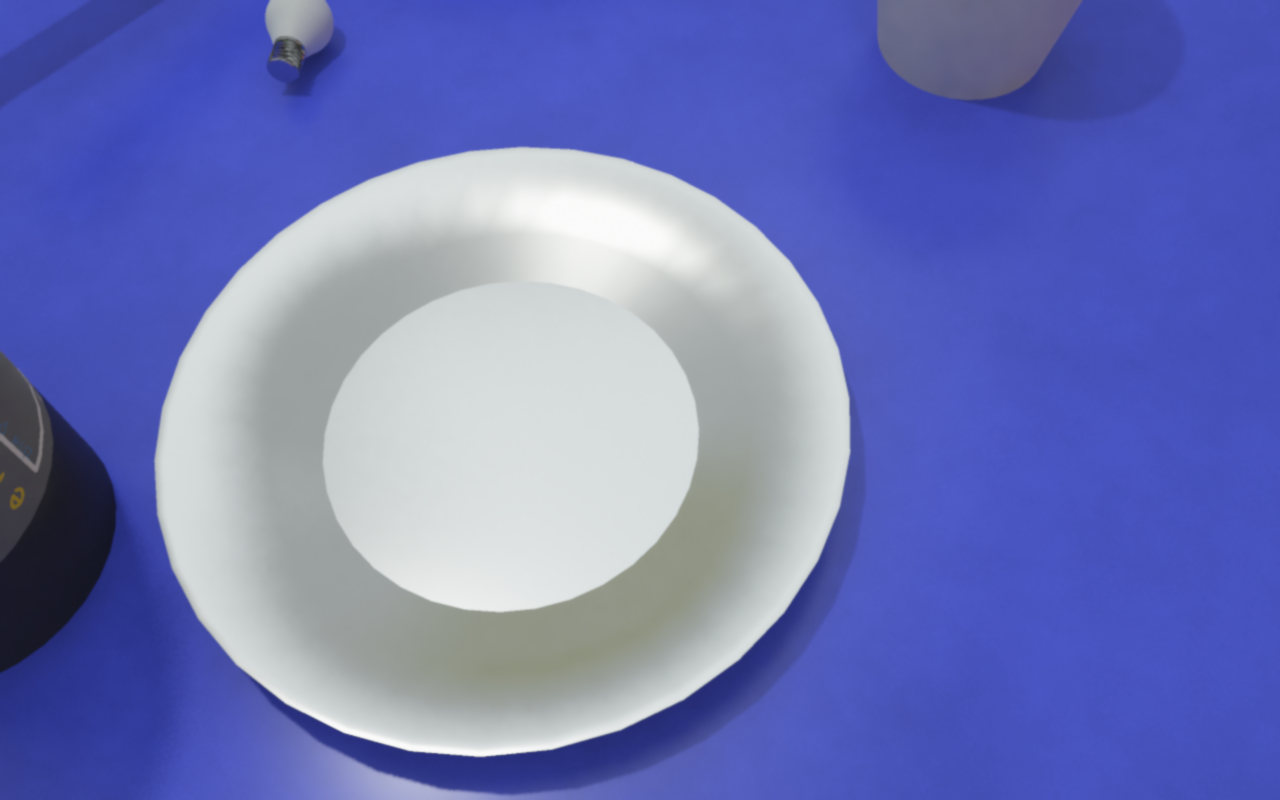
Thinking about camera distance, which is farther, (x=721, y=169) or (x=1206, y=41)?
(x=1206, y=41)

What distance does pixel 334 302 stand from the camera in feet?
1.160

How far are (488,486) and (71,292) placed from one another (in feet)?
0.539

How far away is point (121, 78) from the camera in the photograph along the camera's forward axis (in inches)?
16.62

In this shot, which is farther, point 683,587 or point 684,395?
point 684,395

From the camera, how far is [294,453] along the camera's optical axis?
0.330 m

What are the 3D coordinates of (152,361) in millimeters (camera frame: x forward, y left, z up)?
(356, 157, 12)

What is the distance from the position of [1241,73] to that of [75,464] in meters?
0.419

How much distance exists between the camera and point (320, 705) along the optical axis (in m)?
0.277

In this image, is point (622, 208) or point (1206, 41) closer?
point (622, 208)

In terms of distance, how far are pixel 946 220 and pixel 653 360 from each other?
0.382ft

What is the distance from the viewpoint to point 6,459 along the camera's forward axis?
0.891ft

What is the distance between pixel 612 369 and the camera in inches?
13.64

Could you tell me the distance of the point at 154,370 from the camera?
0.354 meters

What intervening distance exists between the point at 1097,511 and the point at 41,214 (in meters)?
0.363

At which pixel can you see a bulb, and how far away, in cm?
(296, 34), 40.7 cm

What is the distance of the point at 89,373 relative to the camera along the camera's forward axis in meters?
0.354

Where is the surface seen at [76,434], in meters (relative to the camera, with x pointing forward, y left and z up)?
(0.323, 0.164, -0.010)
